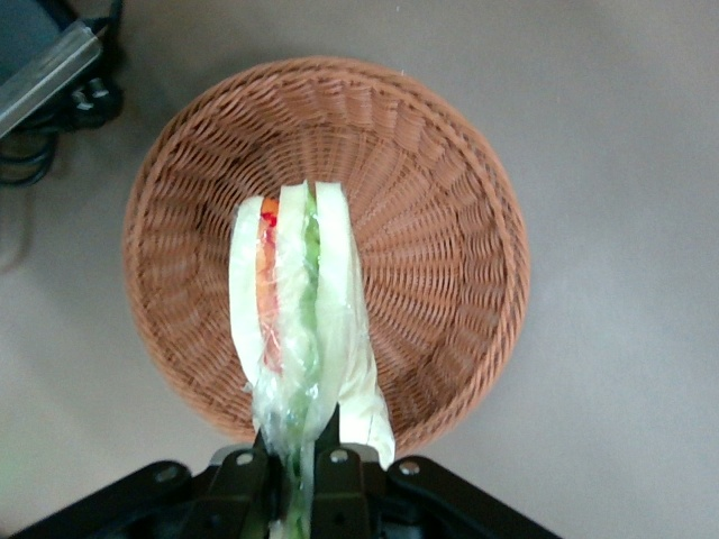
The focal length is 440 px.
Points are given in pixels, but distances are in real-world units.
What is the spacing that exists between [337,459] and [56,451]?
0.460m

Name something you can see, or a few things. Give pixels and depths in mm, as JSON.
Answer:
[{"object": "basket", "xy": [438, 224], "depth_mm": 327}, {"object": "sandwich", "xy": [293, 326], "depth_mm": 137}]

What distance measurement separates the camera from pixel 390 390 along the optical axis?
0.353 metres

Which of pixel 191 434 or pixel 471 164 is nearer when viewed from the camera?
pixel 471 164

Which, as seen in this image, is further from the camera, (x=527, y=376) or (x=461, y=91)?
(x=527, y=376)

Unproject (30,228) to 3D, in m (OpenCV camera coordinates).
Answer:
(-0.300, -0.042, 0.391)

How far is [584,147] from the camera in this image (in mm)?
318

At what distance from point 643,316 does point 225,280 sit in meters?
0.333

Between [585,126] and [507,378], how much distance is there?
8.03 inches

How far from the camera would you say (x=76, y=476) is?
1.442 feet

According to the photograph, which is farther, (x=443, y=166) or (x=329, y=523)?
(x=443, y=166)

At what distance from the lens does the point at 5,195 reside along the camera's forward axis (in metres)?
0.387

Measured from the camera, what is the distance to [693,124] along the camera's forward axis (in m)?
0.306

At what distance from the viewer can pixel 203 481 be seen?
111 mm

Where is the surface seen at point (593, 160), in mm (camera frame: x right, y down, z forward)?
(170, -85, 319)

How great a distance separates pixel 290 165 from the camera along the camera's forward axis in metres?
0.335

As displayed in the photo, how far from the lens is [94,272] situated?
39.1cm

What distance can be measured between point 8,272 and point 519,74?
474 mm
